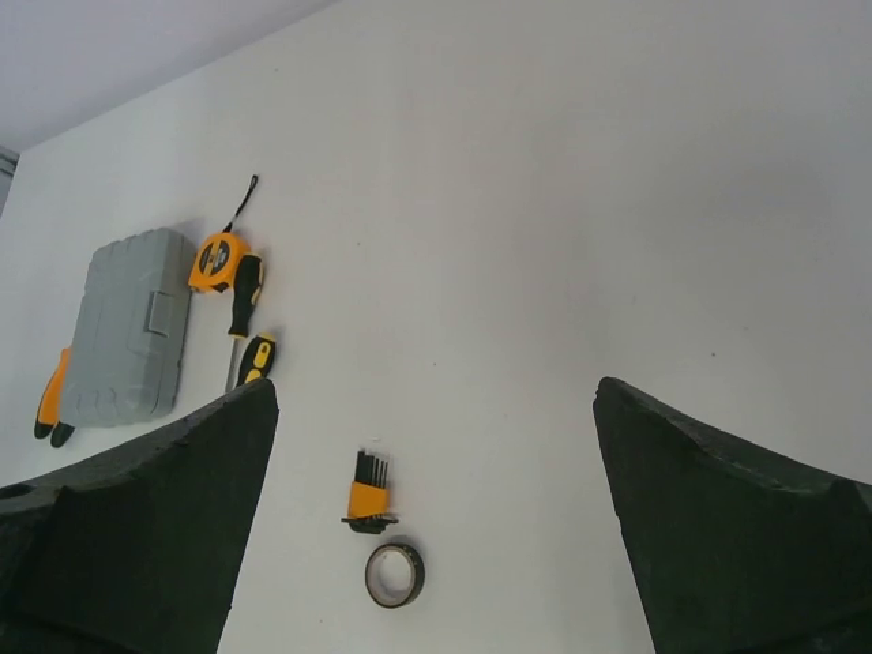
Compute the real length of the grey case. (in centimetres) Just the number.
Answer: 19.8
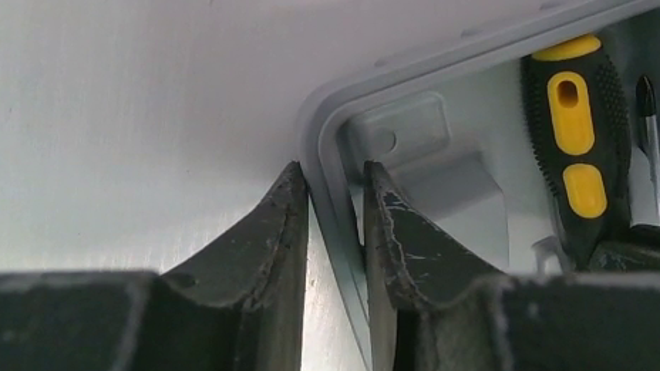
Compute the real length of the screwdriver near 575,107. (in centimetres) Just the number.
Answer: 5.7
